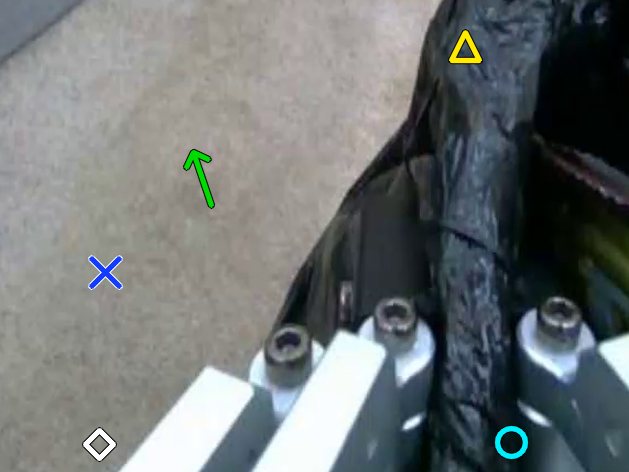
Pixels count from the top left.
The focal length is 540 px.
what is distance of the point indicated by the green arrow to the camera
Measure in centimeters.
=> 51.5 centimeters
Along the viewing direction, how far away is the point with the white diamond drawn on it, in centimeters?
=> 38.7 centimeters
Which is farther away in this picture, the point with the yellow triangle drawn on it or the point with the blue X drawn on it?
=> The point with the blue X drawn on it
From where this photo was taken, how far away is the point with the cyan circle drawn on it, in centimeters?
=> 9.1 centimeters
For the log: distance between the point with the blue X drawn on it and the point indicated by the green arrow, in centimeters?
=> 11.6 centimeters
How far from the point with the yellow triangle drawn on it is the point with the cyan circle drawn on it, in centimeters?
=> 6.2 centimeters
